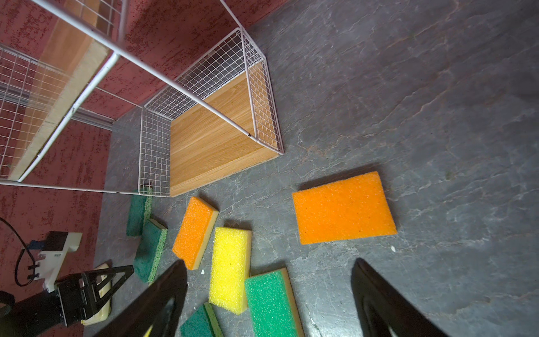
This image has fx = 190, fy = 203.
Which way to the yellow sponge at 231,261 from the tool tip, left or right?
Left
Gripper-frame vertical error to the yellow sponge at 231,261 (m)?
Down: 0.188 m
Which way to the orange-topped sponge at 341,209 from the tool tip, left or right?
Right
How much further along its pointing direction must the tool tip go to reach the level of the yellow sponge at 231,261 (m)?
0.150 m
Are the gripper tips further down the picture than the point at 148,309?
No
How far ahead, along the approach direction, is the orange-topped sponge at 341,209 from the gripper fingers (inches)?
5.1 in
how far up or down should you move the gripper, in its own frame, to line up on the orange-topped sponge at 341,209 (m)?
Down: 0.071 m
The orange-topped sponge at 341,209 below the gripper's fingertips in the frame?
No
